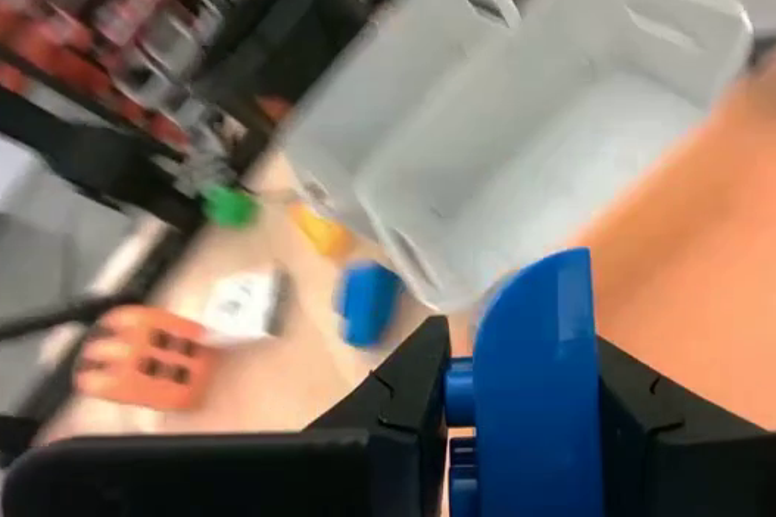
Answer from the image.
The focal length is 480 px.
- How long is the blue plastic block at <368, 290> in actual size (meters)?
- 0.061 m
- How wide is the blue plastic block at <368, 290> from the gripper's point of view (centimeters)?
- 4.1 cm
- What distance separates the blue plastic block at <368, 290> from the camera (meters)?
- 0.336 m
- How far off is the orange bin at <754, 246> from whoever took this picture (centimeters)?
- 23.4 cm
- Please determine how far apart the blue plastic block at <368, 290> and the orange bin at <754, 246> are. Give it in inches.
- 9.2 in
